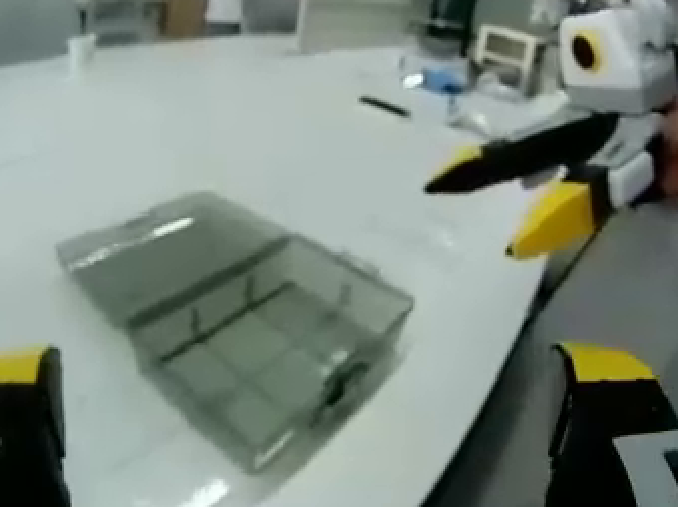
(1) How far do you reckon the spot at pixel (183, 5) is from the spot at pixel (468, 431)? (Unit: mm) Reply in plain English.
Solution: A string stretched from the spot at pixel (183, 5) to the spot at pixel (468, 431) would measure 4718 mm.
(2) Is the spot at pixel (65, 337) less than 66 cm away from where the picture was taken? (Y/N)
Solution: Y.
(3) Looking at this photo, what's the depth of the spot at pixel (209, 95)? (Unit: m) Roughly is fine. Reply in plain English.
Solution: The range from the camera to the spot at pixel (209, 95) is 0.80 m.
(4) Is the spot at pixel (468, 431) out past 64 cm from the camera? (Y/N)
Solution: N.
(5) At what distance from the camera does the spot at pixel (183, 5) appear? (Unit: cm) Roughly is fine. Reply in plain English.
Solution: The range from the camera to the spot at pixel (183, 5) is 373 cm.
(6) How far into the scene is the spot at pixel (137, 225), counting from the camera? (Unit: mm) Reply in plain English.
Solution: The spot at pixel (137, 225) sits 392 mm from the camera.
